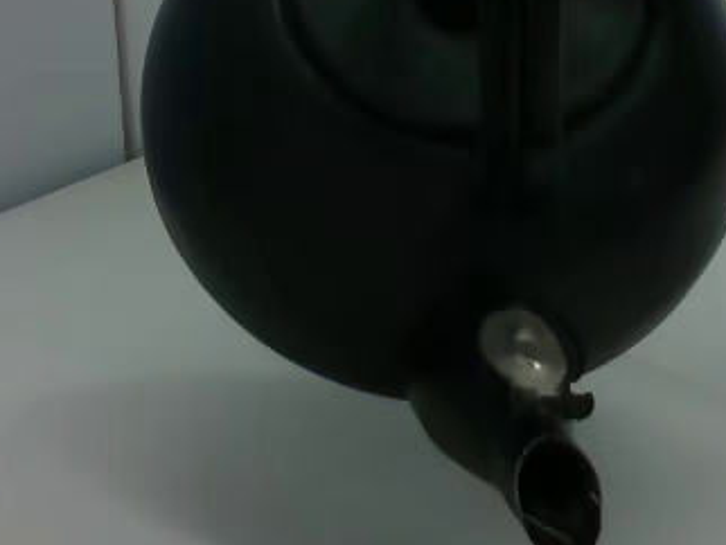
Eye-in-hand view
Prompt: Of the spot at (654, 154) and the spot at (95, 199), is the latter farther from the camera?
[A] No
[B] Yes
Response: [B] Yes

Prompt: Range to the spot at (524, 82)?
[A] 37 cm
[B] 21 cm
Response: [B] 21 cm

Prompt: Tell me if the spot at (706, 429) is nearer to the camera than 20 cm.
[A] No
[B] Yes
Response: [A] No

